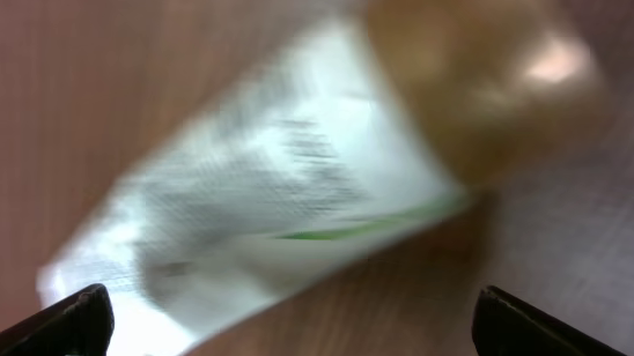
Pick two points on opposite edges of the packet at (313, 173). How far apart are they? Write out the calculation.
Actual size: about 7.4 cm
Edges: (248, 75), (368, 255)
Size in pixels = sqrt((368 - 248)^2 + (255 - 75)^2) = 216 px
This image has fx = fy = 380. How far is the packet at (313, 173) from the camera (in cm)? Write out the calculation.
Depth = focal length * actual size / size in pixels = 380 * 7.4 / 216 = 13.0 cm
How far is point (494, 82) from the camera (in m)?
0.103
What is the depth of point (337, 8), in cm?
11.3
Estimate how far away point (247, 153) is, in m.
0.135
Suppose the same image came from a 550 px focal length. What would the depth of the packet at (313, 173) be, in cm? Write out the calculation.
Depth = focal length * actual size / size in pixels = 550 * 7.4 / 216 = 18.8 cm
